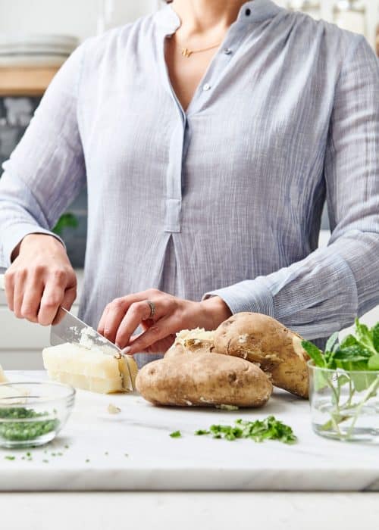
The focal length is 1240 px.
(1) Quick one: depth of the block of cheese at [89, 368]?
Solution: 4.2 feet
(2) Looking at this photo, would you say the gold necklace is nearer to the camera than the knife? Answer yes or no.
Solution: no
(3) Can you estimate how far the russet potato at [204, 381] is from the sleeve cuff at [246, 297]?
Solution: 0.7 feet
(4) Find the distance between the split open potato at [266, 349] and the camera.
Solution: 4.1 feet
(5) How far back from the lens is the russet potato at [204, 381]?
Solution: 3.9 feet
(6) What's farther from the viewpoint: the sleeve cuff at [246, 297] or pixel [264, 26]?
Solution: pixel [264, 26]
